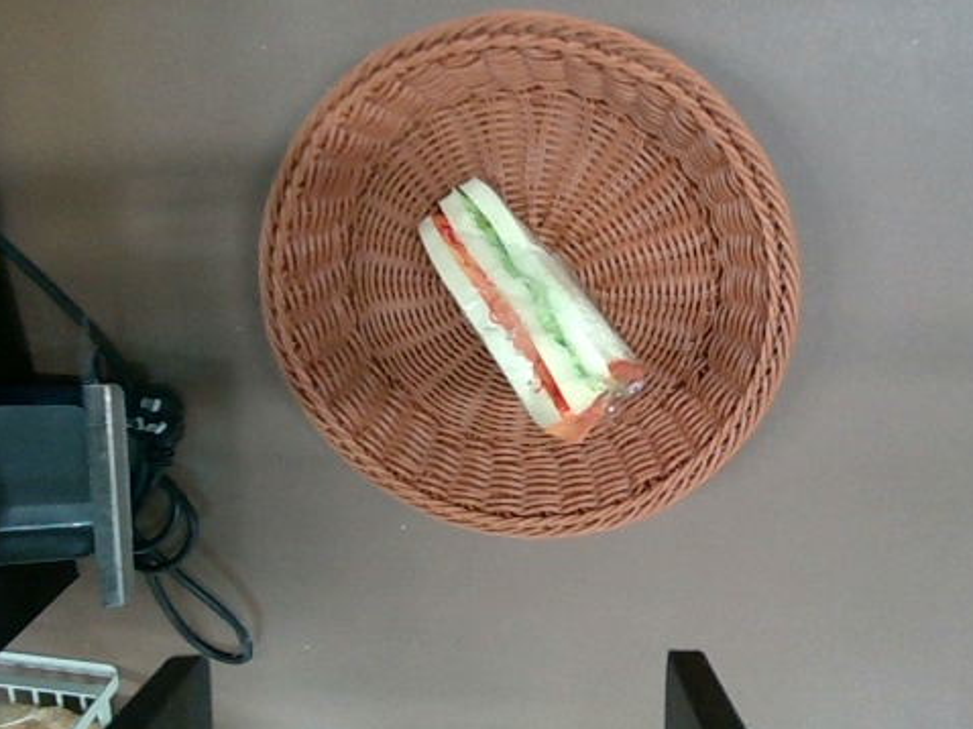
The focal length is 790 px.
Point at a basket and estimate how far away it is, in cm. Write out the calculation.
Location: (607, 143)
Edge pixels: (261, 274), (796, 274)
Apparent span = 796 - 261 = 535 px
Real span ≈ 28.7 cm
Distance from the camera = focal length × real span / apparent span = 790 × 28.7 / 535 = 42.4 cm
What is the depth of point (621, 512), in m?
0.46
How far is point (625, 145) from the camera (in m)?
0.43
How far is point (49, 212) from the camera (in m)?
0.49
